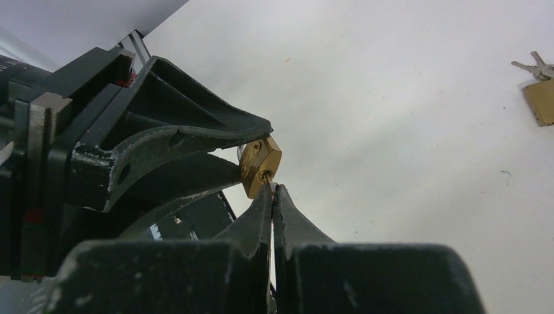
Q1. Where along the depth axis is the surface at (328, 160), counting from the camera? Roughly is fine.
A1. 39 centimetres.

Q2. Can you tell how far the surface at (124, 34) is from the camera? Roughly is fine.
A2. 62 centimetres.

Q3. how far away is the surface at (449, 220) from the camera in this shot
Roughly is fine.
A3. 33 centimetres.

Q4. At what distance from the camera does the surface at (115, 127) appear? Roughly is fine.
A4. 10 centimetres.

Q5. Which is farther from the spot the photo was taken from, the surface at (249, 154) or the surface at (200, 58)?
A5. The surface at (200, 58).

Q6. Estimate how far from the lens the surface at (142, 195) is. Roughly is fine.
A6. 13 centimetres.

Q7. Could you work out the distance between the surface at (328, 160) and the surface at (115, 127)? Roughly is fine.
A7. 32 centimetres.

Q8. Now find how far the surface at (449, 220) is from the surface at (200, 58). Roughly is fine.
A8. 47 centimetres.

